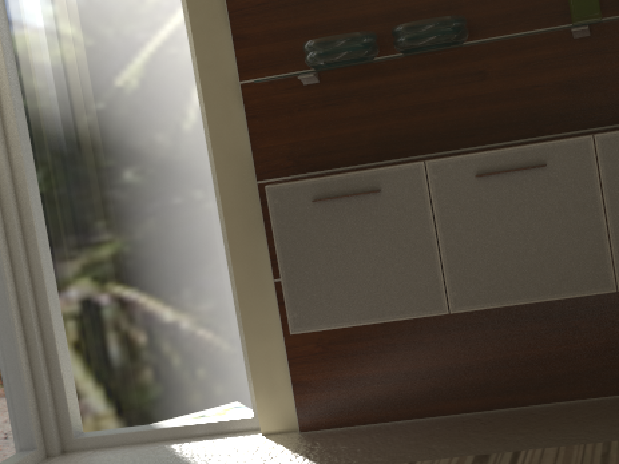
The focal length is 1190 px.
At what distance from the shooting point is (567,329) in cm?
456

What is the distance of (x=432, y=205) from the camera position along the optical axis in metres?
4.32

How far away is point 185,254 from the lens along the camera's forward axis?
512 centimetres

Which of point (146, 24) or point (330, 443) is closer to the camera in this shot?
point (330, 443)

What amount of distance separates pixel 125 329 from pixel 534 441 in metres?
1.94

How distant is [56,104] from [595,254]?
7.94 feet

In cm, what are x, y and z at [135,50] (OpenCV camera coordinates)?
(-73, -77, 507)

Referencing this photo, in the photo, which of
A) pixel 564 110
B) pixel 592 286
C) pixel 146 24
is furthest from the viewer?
pixel 146 24

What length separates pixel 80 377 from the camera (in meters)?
5.33

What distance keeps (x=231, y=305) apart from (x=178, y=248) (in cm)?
33

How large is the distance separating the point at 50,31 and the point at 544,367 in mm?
2513

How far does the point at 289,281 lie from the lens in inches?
177

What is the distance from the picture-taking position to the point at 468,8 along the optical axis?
4511 millimetres

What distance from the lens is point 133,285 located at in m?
5.21

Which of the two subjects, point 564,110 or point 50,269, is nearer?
point 564,110

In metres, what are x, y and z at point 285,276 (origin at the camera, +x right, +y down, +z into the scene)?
(-0.09, 0.16, 4.48)

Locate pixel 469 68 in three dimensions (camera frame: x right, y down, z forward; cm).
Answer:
(62, -63, 454)

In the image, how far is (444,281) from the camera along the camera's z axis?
434 cm

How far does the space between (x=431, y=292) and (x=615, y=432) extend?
0.82m

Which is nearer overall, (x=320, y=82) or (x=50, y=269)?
(x=320, y=82)

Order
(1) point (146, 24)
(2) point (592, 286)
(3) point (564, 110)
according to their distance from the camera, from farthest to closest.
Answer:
(1) point (146, 24), (3) point (564, 110), (2) point (592, 286)

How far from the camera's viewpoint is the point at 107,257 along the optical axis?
5.22 metres

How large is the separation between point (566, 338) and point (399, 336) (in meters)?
0.67
